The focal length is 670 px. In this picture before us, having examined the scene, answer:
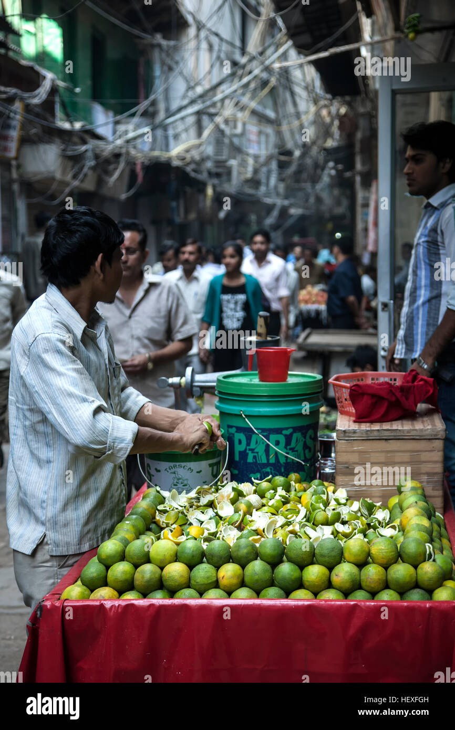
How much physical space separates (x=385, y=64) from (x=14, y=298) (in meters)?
3.27

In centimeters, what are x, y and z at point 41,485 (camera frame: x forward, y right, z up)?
(210, -58, -37)

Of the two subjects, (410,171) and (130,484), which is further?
(130,484)

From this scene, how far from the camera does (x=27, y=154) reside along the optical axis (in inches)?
463

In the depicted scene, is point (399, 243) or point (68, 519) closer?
point (68, 519)

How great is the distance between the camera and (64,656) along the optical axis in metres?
1.87

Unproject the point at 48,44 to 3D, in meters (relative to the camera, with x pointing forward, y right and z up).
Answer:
(13.14, -3.49, 6.25)

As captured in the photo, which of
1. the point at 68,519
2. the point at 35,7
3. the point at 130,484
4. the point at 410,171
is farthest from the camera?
the point at 35,7

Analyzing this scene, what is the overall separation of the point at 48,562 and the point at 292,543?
786 mm

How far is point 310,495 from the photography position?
2.43 m

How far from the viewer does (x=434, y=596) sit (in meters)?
1.88

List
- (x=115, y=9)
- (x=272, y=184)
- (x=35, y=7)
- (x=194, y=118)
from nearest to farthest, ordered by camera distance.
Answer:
(x=35, y=7)
(x=115, y=9)
(x=194, y=118)
(x=272, y=184)

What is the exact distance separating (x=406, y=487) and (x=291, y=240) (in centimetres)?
3137

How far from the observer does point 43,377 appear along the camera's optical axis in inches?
79.3

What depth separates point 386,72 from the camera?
4133mm

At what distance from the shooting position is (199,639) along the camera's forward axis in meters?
1.84

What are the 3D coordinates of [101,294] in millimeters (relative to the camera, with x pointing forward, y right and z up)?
(2195, -410, 230)

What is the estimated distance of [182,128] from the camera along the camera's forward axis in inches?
762

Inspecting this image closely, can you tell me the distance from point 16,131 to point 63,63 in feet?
15.9

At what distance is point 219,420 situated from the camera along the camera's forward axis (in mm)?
3074

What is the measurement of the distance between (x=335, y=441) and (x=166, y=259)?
290 inches

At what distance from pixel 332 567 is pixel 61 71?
13.9 m

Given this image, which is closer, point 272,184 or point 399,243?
point 399,243
